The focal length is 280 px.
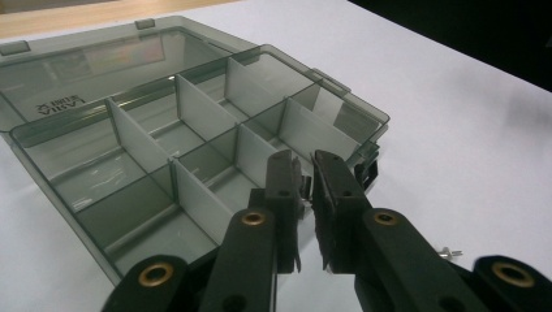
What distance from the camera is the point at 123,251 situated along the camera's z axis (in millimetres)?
147

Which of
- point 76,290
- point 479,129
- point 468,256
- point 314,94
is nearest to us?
point 76,290

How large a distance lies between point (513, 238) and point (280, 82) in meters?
0.22

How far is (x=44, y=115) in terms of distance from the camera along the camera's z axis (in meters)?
0.19

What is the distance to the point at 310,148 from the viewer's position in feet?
0.70

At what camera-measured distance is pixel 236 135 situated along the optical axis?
17.8 cm

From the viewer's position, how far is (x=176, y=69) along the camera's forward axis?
10.43 inches

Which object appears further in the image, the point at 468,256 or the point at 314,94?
the point at 314,94

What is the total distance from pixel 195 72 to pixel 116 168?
87 mm

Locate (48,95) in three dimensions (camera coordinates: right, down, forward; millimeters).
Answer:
(-171, -46, 211)

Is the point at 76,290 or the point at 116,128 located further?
the point at 116,128

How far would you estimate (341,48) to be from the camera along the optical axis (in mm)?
379

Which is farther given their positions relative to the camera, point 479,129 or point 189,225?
point 479,129

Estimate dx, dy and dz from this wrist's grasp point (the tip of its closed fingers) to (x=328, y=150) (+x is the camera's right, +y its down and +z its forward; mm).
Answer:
(28, -12, 88)

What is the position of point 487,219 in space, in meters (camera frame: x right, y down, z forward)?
(0.165, 0.049, 0.219)

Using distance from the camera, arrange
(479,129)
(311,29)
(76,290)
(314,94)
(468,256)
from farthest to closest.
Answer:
(311,29) → (479,129) → (314,94) → (468,256) → (76,290)

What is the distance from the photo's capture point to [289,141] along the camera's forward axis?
0.22 m

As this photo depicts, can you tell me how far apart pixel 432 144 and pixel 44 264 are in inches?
11.94

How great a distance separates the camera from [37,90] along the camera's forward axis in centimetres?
21.2

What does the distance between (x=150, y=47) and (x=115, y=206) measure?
209mm

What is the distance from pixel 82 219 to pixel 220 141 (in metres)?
0.08

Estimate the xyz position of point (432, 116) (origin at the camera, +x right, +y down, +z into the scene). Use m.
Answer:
(0.171, -0.044, 0.307)

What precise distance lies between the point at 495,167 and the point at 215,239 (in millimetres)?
269

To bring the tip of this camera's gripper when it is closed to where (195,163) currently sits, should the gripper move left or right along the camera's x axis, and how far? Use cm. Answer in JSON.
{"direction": "left", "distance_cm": 5.5}

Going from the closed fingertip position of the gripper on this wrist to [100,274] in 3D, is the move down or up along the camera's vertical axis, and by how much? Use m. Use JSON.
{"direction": "down", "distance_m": 0.052}

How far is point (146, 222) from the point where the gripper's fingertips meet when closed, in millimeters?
100

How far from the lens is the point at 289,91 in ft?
0.84
